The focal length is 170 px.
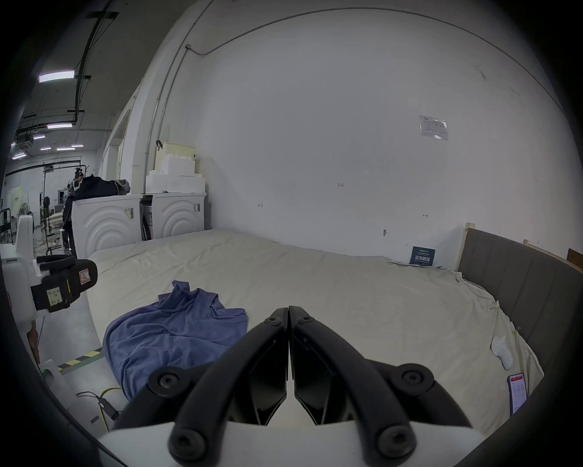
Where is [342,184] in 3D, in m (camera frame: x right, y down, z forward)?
(0.347, -0.341, 1.116)

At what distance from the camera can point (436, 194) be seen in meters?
0.86

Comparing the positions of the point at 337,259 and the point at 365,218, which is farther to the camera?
the point at 365,218

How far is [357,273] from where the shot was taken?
779 millimetres

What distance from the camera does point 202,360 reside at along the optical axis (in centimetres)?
26.0

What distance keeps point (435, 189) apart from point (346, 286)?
2.983 feet

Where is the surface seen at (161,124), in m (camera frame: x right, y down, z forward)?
(-1.644, -1.379, 1.469)

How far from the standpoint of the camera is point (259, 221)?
1.43 metres

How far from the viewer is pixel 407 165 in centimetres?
91.4

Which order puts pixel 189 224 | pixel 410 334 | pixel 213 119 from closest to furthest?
pixel 410 334, pixel 189 224, pixel 213 119

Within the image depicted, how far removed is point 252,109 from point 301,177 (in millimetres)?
850

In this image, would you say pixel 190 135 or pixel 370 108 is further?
pixel 190 135

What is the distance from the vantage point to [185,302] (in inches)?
16.99

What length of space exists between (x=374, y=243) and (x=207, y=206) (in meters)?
1.62

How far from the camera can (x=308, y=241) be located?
4.179 feet

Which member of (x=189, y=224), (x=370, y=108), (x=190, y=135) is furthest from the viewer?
(x=190, y=135)

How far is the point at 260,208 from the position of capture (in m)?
1.41

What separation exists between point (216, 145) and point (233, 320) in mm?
1720

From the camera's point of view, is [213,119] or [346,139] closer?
[346,139]

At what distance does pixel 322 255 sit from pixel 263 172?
833 millimetres

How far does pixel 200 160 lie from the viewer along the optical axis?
165.7 centimetres

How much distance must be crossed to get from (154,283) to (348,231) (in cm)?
113.6

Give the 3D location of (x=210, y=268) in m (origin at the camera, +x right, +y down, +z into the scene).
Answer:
(-0.362, 0.153, 0.710)
